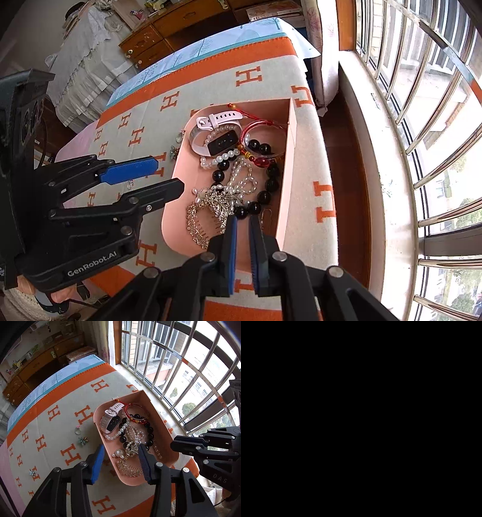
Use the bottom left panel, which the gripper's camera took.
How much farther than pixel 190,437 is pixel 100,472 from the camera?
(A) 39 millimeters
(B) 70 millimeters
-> B
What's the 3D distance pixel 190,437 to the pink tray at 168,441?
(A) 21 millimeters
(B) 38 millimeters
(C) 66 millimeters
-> C
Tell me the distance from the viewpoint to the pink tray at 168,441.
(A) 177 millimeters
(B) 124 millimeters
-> A
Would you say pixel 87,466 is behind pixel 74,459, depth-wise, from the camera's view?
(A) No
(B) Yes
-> A
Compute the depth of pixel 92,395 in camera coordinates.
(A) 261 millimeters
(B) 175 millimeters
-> A
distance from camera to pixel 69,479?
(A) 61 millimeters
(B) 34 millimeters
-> A
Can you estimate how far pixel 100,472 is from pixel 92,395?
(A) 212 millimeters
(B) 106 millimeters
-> A
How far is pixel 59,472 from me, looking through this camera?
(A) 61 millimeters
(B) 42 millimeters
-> A
